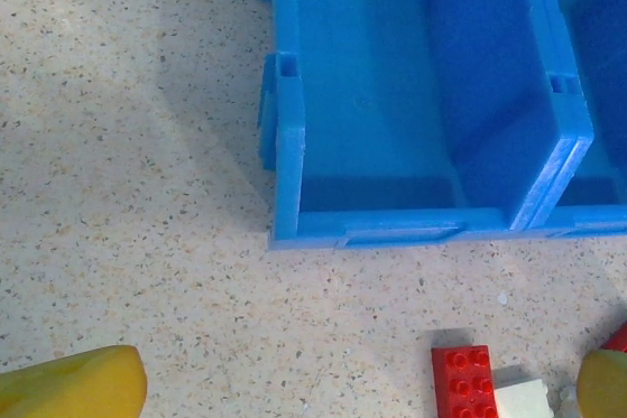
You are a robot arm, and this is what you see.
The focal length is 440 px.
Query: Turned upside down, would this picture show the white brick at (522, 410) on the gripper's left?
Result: Yes.
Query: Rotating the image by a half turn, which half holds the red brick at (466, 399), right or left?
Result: Left.
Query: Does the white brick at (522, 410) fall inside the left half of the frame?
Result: No.
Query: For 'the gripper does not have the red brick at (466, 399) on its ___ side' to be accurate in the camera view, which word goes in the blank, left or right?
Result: Left.
